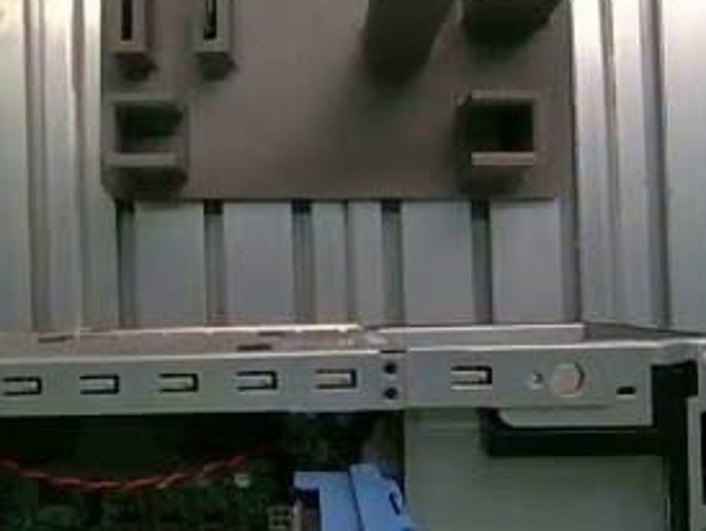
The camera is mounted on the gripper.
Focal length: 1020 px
Give the depth of point (x=78, y=135) relative to the camera. Tell me briefly.
The depth at point (x=78, y=135) is 0.451 m.
From the camera, how far is point (x=454, y=68)? Tell me briefly.
Along the camera's viewing axis, point (x=454, y=68) is 0.454 m out.
Distance of point (x=3, y=45) from camera < 0.3 m? Reply YES or NO.
NO
Need depth of point (x=648, y=212) from the camera. Answer in a sentence.
From where the picture was taken, point (x=648, y=212) is about 0.460 m away.
Pick the farther one: point (x=297, y=310) or point (x=171, y=362). Answer in a sentence.
Seen from the camera, of point (x=297, y=310) and point (x=171, y=362) the further one is point (x=297, y=310).
Find the distance between point (x=215, y=282) and the camera. Tell me briefly.
Point (x=215, y=282) is at a depth of 0.454 m.
